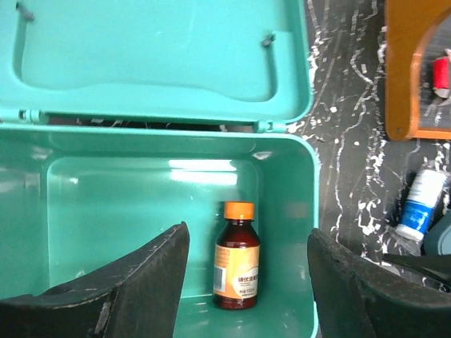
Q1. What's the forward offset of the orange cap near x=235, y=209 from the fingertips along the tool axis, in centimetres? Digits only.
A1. 9.5

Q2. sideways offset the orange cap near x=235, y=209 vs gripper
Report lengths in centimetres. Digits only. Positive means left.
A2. +1.2

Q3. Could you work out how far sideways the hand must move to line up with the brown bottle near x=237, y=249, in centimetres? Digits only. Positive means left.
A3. +1.0

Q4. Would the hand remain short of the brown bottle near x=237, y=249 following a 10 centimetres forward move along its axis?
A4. nope

